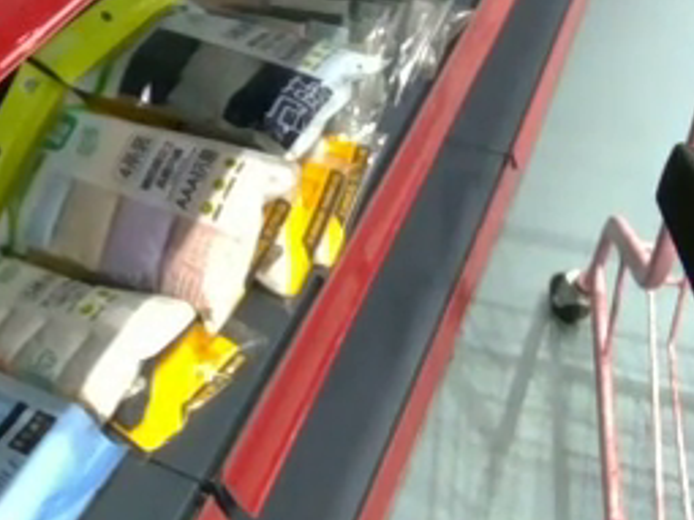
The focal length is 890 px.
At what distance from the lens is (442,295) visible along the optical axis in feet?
3.847

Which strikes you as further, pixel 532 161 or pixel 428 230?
pixel 532 161

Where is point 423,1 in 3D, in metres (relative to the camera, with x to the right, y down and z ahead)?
(0.075, -0.259, 0.906)

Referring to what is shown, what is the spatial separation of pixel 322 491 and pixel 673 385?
530mm

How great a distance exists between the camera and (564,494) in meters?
1.144

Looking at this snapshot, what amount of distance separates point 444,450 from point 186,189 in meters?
0.656

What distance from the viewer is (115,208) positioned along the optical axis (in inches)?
24.78

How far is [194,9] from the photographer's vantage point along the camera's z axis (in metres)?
0.731

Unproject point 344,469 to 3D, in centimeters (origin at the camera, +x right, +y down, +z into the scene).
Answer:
(-0.5, 22.4, 99.1)

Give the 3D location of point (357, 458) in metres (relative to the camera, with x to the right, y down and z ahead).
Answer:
(0.009, 0.215, 1.001)

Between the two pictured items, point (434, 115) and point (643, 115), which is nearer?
point (434, 115)

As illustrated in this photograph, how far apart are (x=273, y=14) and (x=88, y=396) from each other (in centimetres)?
42.6

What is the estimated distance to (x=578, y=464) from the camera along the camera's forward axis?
3.846ft

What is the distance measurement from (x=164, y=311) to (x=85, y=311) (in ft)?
0.168

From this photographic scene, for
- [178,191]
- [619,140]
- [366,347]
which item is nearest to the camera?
[178,191]

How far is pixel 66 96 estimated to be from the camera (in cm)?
68.5

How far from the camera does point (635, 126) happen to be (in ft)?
5.329

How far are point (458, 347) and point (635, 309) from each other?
0.278 meters

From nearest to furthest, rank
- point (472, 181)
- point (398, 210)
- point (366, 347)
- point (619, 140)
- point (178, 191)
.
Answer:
1. point (178, 191)
2. point (398, 210)
3. point (366, 347)
4. point (472, 181)
5. point (619, 140)

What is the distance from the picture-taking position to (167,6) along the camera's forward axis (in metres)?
0.735

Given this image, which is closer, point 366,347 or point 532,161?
point 366,347

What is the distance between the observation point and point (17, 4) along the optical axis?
19.4 cm

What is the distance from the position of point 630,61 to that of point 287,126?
128.2cm
